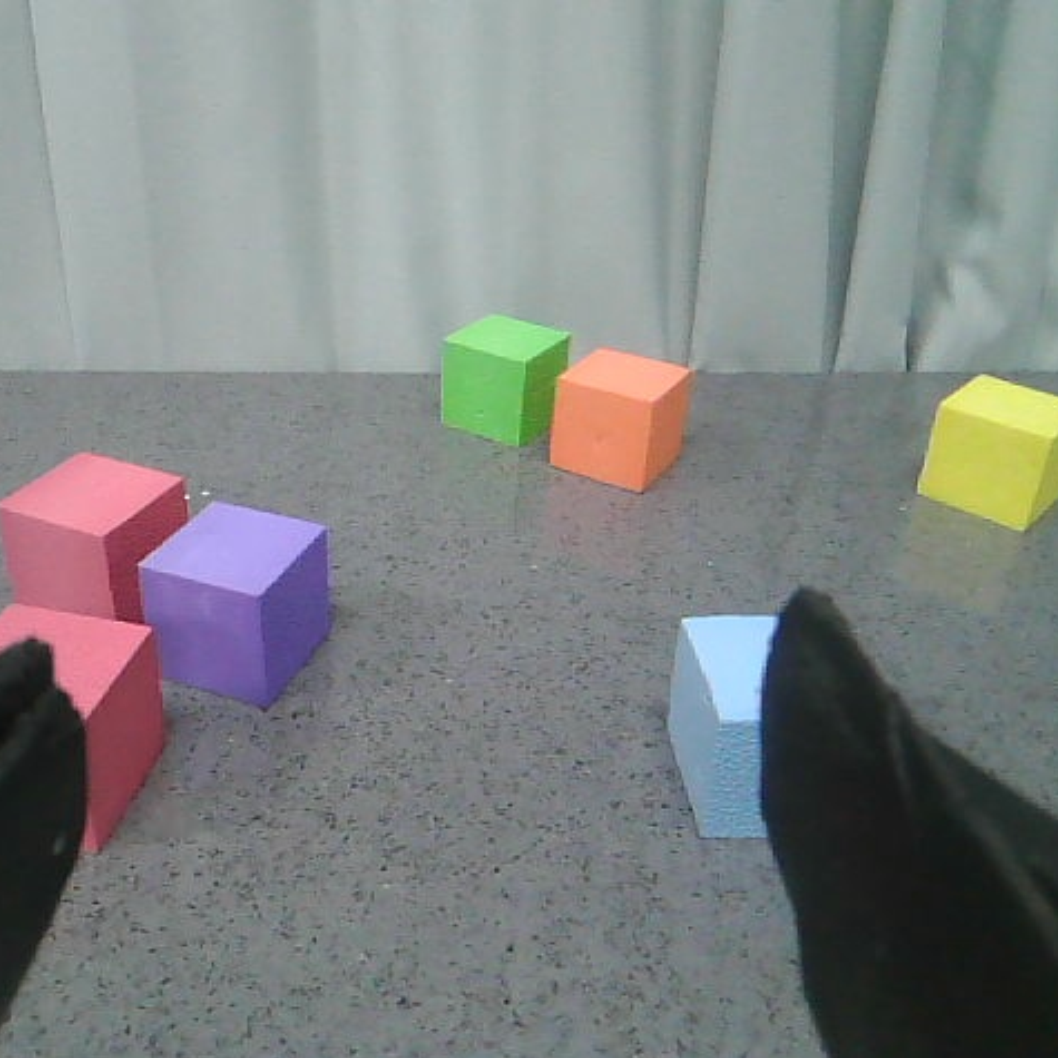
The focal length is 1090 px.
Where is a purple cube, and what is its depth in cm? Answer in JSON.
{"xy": [237, 584], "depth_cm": 45.3}
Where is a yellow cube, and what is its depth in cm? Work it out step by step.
Location: (1005, 439)
Opposite edges: (979, 514), (1022, 385)
Apparent size = sqrt((1022 - 979)**2 + (514 - 385)**2) = 136 px
Physical size ~ 7.9 cm
Distance = focal length * physical size / apparent size = 1090 * 7.9 / 136 = 63.3 cm
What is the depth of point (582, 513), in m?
0.63
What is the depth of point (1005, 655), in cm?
52.0
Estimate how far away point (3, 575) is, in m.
0.56
